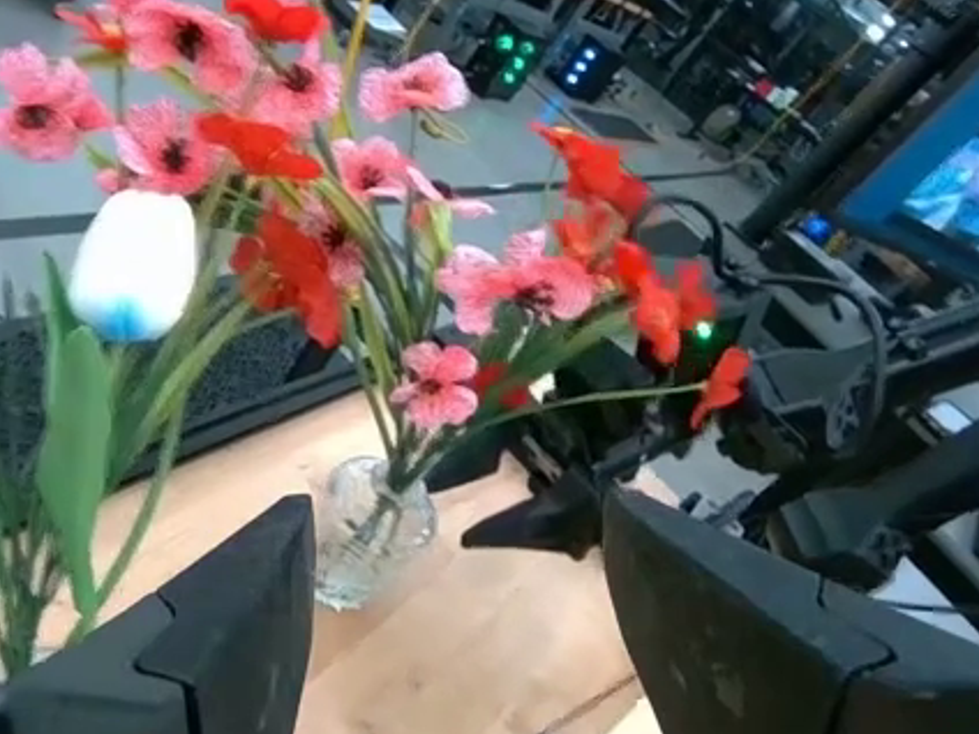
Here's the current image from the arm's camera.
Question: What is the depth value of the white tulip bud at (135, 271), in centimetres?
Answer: 22.0

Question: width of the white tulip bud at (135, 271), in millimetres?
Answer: 34

